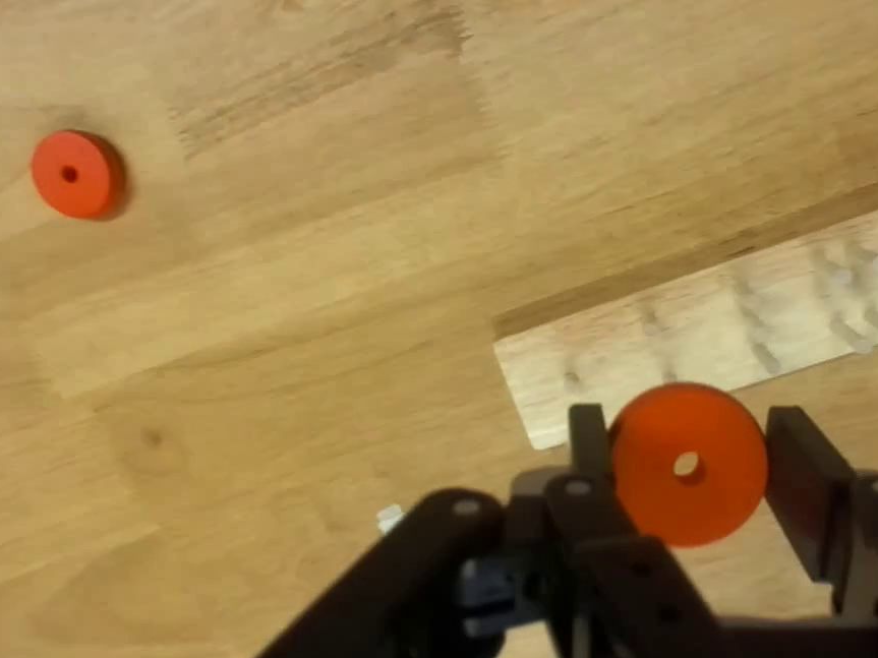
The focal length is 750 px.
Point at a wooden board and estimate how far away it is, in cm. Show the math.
Pixel: (705, 340)
Opposite edges: (744, 256), (779, 375)
Apparent size = sqrt((779 - 744)^2 + (375 - 256)^2) = 124 px
True size ≈ 5.4 cm
Depth = focal length * true size / apparent size = 750 * 5.4 / 124 = 32.7 cm
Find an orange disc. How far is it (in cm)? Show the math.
Pixel: (683, 503)
Opposite edges: (683, 383), (696, 546)
Apparent size = sqrt((696 - 683)^2 + (546 - 383)^2) = 164 px
True size ≈ 3.6 cm
Depth = focal length * true size / apparent size = 750 * 3.6 / 164 = 16.5 cm
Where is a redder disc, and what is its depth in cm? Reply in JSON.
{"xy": [76, 176], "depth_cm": 32.4}
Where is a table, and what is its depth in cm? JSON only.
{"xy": [251, 336], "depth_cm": 34.4}
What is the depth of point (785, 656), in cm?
9.0
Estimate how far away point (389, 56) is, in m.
0.309
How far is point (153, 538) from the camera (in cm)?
37.5
